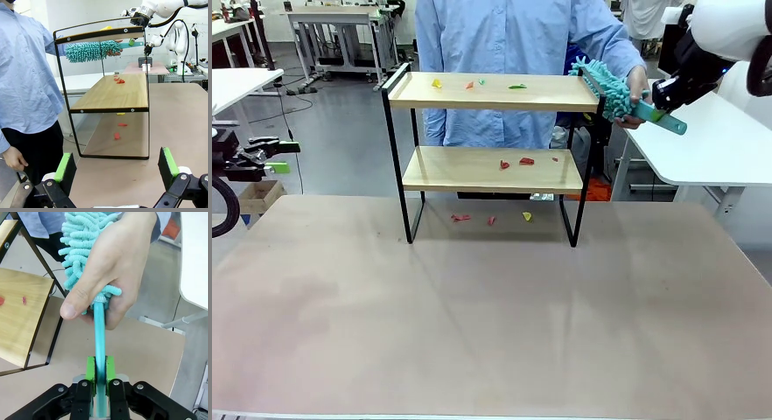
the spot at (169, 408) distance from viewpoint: 7.6 cm
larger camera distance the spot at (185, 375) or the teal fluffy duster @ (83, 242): the spot at (185, 375)
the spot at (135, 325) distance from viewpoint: 48.1 cm
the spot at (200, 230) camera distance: 51.1 cm
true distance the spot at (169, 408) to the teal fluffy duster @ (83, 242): 17.2 cm
